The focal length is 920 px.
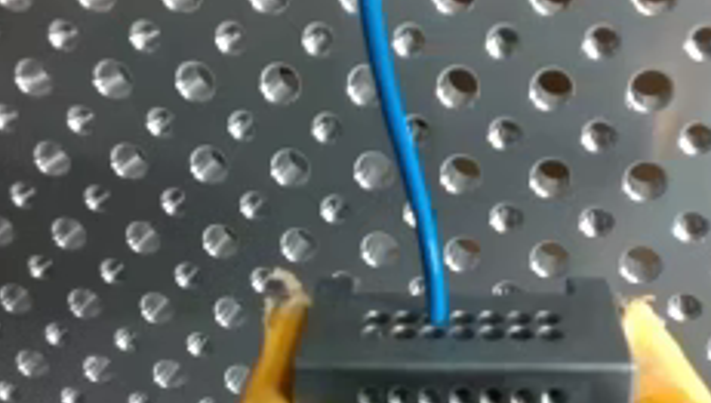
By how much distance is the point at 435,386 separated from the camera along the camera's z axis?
0.378 feet

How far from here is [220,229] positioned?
23.0 centimetres

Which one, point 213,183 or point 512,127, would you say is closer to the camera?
point 512,127

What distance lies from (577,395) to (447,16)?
0.100 meters

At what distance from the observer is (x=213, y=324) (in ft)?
0.786

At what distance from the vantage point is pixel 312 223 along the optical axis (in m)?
0.220

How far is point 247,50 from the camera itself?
20.7cm

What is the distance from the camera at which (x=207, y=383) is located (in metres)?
0.248

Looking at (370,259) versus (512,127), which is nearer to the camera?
(512,127)

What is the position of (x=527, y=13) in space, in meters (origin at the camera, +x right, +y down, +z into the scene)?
(0.035, -0.038, 0.186)

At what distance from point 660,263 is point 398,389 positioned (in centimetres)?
10.4

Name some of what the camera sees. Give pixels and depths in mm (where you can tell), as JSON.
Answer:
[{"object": "blue cable", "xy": [395, 109]}, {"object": "black connector", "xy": [463, 355], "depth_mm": 116}]

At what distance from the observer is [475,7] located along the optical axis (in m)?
0.189

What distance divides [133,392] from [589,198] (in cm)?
13.5

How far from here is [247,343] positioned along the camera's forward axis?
0.785 feet

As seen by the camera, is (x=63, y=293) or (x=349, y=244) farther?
(x=63, y=293)

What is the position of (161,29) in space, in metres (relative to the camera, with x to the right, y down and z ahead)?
(-0.042, -0.038, 0.210)

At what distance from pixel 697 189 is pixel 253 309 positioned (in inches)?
4.36
